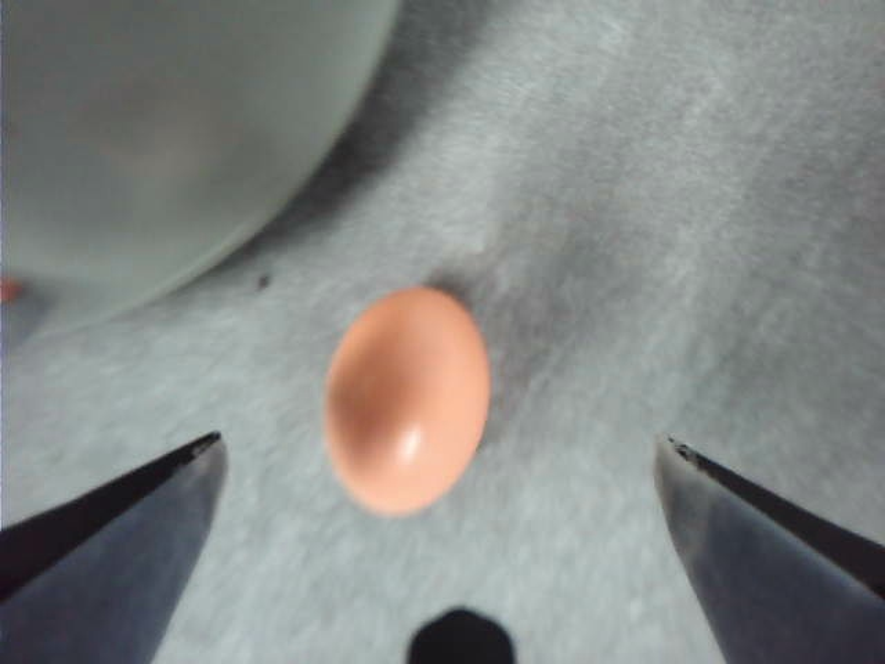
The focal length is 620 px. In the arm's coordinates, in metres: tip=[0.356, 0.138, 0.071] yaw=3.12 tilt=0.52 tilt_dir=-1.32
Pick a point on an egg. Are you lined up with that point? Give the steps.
Egg: at (408, 399)
Where the gripper would land: (467, 444)
Error right in the picture: about -0.013 m
Error up in the picture: about 0.011 m
Picture right, in the arm's axes = (cos(yaw), sin(yaw)) = (cos(3.12), sin(3.12)) = (-1.000, 0.022)
Picture up, in the arm's axes = (-sin(yaw), cos(yaw)) = (-0.022, -1.000)
Move = error right * picture right + error up * picture up = -0.013 * (-1.000, 0.022) + 0.011 * (-0.022, -1.000) = (0.013, -0.011) m
Goal = tip + move = (0.356, 0.138) + (0.013, -0.011) = (0.369, 0.127) m
Length of the move = sqrt(0.013^2 + (-0.011)^2) = 0.017 m
Lined up (within 0.02 m)? 0.017 < 0.02, so yes
